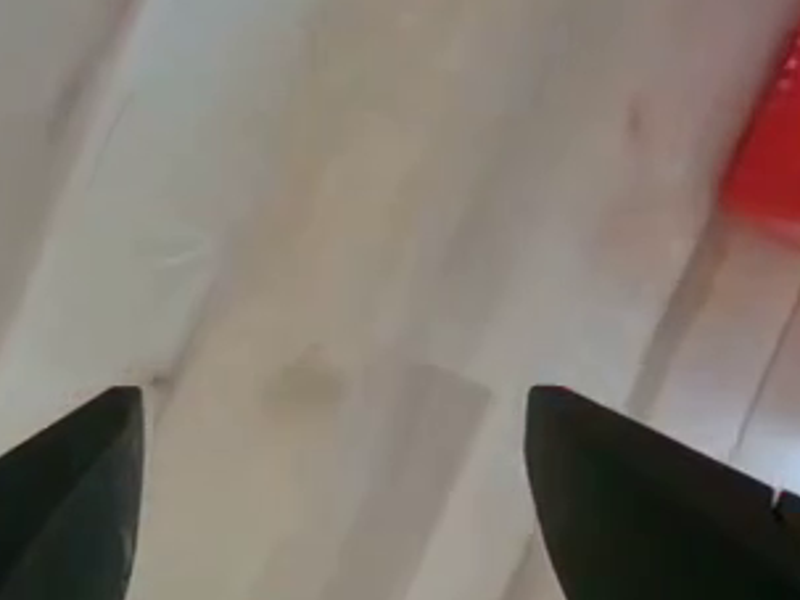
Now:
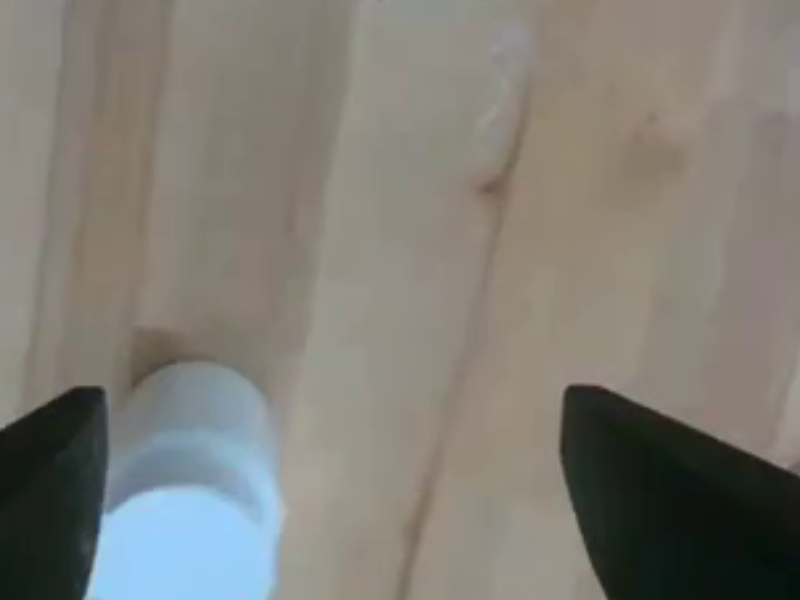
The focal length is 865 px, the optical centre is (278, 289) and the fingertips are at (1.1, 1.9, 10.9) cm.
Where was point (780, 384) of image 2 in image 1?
out of view
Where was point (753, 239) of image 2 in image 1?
[387, 475]
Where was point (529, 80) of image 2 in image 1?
[212, 289]
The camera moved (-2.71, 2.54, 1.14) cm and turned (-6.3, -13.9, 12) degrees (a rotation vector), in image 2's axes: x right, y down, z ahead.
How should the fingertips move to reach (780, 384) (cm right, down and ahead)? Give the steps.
In image 1: out of view, so can't triangulate
Depth ≈ 23.4 cm
Right of the camera = (x - centre x) · depth / focal length = (780 - 278) · 23.4 / 865 = 13.6 cm
Down from the camera = (y - centre y) · depth / focal length = (384 - 289) · 23.4 / 865 = 2.6 cm
Offset = (right, down, depth) - fingertips = (13.6, 2.6, 23.4) - (1.1, 1.9, 10.9) = (12.5, 0.7, 12.5) cm
Would the fingertips close on that exact spot? no
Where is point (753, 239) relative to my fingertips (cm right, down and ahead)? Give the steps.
In image 1: (387, 475)
Lens distortion: small
Corrected for the turn = (387, 475) rotated by (6.3, 13.9, -12) degrees = (636, 336)
Disparity in x = 636 - 753 = -117 px
Pixels from centre = 636 - 278 = 358 px
Depth = (focal length · move right - pixels from centre · move ahead) / disparity = (865 · (-2.71) - 358 · 1.14) / (-117) = (-2344.15 - 408.12) / (-117) = -2752.27 / (-117) = 23.5 cm
Right of the camera ≈ 13.1 cm
Down from the camera ≈ -1.4 cm
Offset = (right, down, depth) - fingertips = (13.1, -1.4, 23.5) - (1.1, 1.9, 10.9) = (12.0, -3.3, 12.6) cm
Would the fingertips close on that exact spot? no
